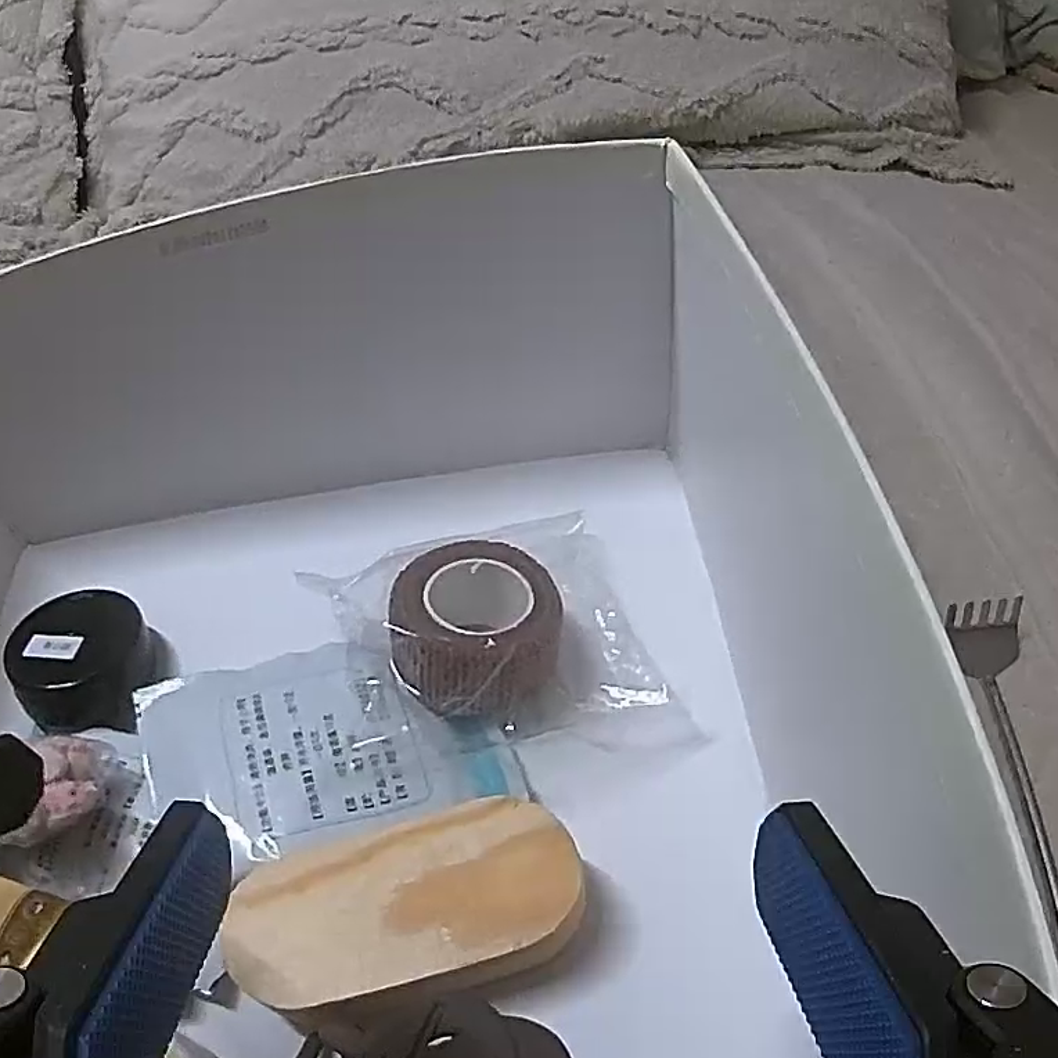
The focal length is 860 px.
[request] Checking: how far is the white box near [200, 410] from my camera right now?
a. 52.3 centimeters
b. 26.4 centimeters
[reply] b
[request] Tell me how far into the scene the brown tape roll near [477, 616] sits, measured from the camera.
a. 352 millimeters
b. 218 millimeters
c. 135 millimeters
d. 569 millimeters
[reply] b
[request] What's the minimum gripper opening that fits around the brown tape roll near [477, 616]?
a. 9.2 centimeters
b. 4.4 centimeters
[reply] b
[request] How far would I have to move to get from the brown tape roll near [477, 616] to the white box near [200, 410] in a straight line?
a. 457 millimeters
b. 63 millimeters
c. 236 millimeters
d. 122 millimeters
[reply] d
